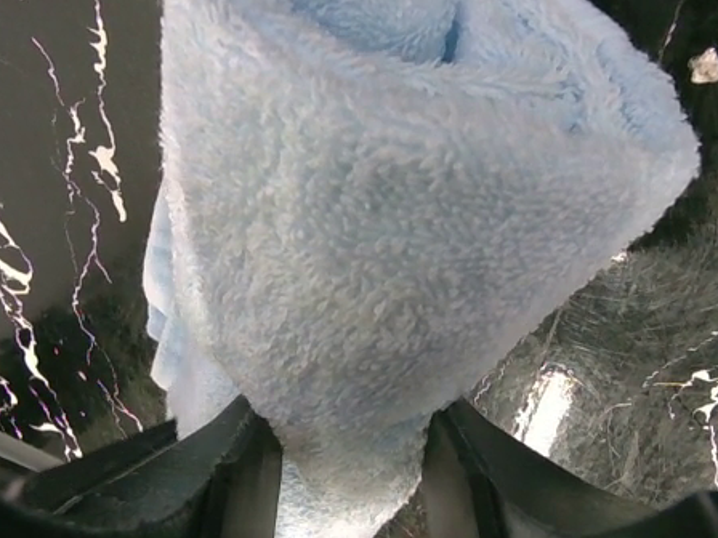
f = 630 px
- farther from camera: pixel <117, 120> or pixel <326, 447>?
- Pixel <117, 120>
- Distance between pixel <117, 120> and pixel <265, 15> please
(in cm)
- Around 12.5 centimetres
- How much distance separates the camera from pixel <265, 15> (cm)?
- Around 7.8 centimetres
- distance camera pixel <8, 4>
(in cm)
- Around 18.0 centimetres
